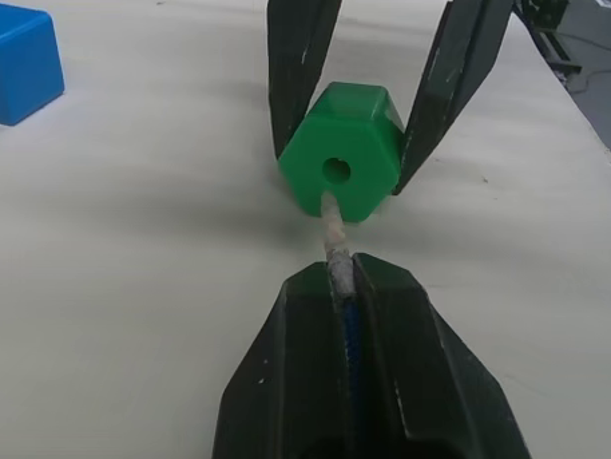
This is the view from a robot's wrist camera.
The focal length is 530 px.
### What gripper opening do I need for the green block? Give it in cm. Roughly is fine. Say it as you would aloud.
three centimetres

